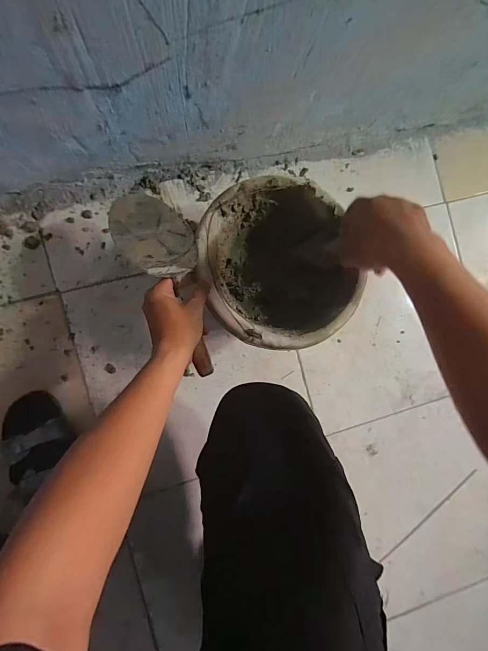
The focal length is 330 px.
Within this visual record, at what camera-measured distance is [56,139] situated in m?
0.46

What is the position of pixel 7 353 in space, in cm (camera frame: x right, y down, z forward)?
(-41.8, 4.9, 59.1)

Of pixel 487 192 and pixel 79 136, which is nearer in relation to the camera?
pixel 79 136

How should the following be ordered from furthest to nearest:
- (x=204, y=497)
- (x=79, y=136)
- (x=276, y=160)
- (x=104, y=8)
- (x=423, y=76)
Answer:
(x=276, y=160) → (x=423, y=76) → (x=79, y=136) → (x=204, y=497) → (x=104, y=8)

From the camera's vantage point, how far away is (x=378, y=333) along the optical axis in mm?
687

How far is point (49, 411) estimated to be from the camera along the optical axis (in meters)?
0.59

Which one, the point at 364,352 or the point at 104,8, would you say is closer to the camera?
the point at 104,8

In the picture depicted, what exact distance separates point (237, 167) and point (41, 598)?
659mm

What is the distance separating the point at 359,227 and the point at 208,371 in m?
0.26

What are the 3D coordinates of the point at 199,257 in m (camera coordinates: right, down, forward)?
(-0.062, -0.097, 0.471)

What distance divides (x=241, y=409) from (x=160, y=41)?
0.42 meters

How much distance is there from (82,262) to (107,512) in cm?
47.4

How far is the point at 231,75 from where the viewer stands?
0.42 meters

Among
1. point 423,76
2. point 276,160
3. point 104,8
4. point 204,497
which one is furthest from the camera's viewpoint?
point 276,160

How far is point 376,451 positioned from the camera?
2.271 feet

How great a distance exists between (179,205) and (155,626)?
0.81 meters

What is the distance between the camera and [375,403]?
0.69m

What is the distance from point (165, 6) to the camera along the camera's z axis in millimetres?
315

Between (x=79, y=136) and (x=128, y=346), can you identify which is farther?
(x=128, y=346)

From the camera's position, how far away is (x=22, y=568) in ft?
0.69

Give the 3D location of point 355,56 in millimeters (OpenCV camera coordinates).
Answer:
(151, -363, 447)

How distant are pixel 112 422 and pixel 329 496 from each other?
0.820 ft

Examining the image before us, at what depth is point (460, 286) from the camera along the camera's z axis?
0.29 metres
